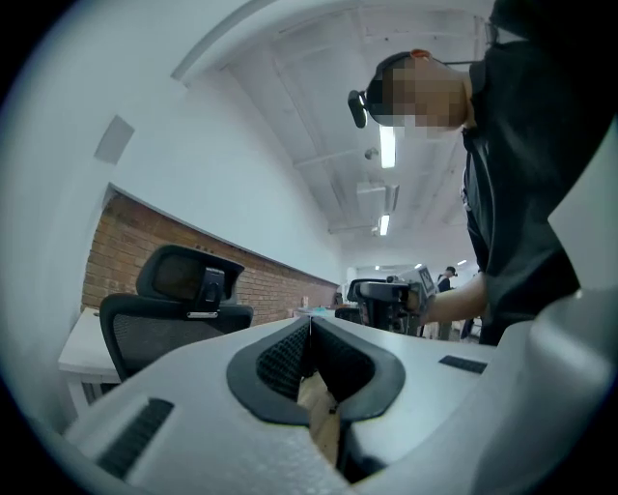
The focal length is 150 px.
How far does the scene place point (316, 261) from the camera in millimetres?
3148

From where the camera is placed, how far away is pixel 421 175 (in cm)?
249.2

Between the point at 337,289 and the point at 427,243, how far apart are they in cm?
357.2

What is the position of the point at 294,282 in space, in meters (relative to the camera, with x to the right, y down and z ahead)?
(-0.269, 0.633, 2.393)

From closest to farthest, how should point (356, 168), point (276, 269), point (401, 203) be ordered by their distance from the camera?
1. point (276, 269)
2. point (356, 168)
3. point (401, 203)

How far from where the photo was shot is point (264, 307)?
169.0 centimetres

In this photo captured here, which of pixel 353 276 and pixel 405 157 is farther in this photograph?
pixel 353 276

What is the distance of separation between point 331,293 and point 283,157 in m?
3.89

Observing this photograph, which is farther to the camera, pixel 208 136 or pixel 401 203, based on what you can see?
pixel 401 203

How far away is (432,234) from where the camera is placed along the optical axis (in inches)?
166.95

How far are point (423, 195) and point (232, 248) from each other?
423.2 centimetres

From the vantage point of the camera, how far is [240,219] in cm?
134.8

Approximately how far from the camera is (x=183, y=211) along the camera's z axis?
0.82m

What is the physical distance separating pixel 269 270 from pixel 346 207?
2648 mm

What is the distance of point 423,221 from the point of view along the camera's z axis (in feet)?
13.42

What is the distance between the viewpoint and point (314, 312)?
2317mm

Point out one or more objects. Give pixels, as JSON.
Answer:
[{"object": "chair", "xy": [163, 318]}]

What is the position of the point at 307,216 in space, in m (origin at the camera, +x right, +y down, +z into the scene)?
(-0.050, -0.576, 2.845)
